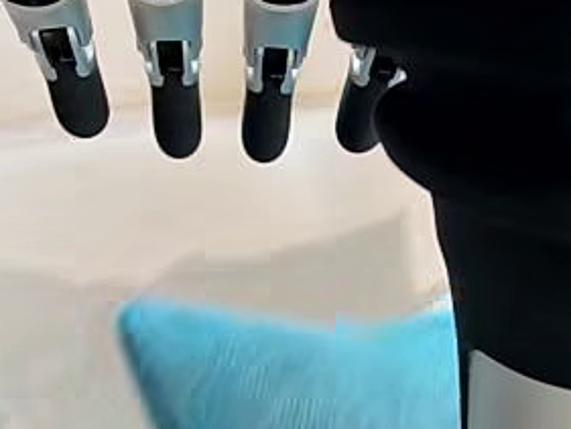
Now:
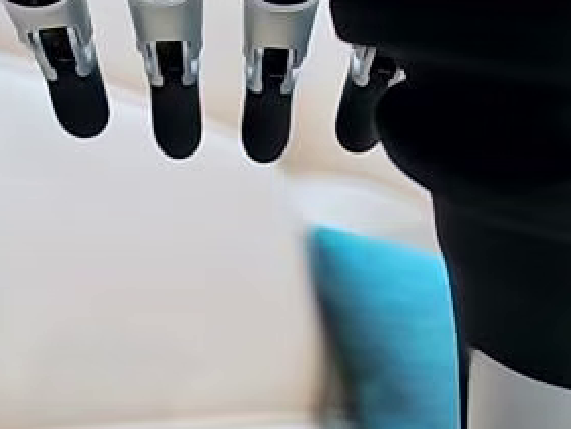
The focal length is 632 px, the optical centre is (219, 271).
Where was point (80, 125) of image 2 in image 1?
on the gripper
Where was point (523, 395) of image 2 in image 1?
on the gripper
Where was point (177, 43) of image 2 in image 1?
on the gripper
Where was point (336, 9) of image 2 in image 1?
on the gripper
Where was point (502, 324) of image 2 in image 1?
on the gripper
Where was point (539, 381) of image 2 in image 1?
on the gripper
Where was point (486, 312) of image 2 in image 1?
on the gripper
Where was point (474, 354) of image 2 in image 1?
on the gripper
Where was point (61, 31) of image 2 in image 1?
on the gripper
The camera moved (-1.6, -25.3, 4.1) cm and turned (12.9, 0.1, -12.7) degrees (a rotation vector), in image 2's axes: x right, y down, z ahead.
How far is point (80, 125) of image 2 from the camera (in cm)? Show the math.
Same point in image 1: it moves with the camera, so can't triangulate
Estimated depth ≈ 18.4 cm
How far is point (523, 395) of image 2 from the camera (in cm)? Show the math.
Same point in image 1: it moves with the camera, so can't triangulate
Estimated depth ≈ 6.2 cm
